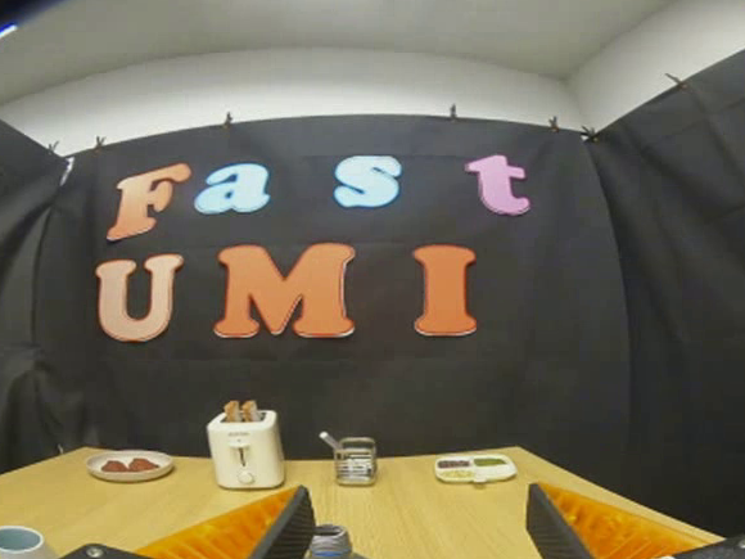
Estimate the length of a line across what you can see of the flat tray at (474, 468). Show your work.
True size ≈ 21.4 cm
Edges: (434, 468), (517, 468)
Size in pixels = 517 − 434 = 83 px
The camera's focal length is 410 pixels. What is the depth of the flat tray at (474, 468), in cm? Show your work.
Distance = focal length × true size / size in pixels = 410 × 21.4 / 83 = 105.7 cm
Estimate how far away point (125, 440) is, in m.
1.01
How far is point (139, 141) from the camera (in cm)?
109.8
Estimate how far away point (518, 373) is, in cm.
120.1
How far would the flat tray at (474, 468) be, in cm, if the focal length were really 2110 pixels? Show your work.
Distance = focal length × true size / size in pixels = 2110 × 21.4 / 83 = 544.0 cm
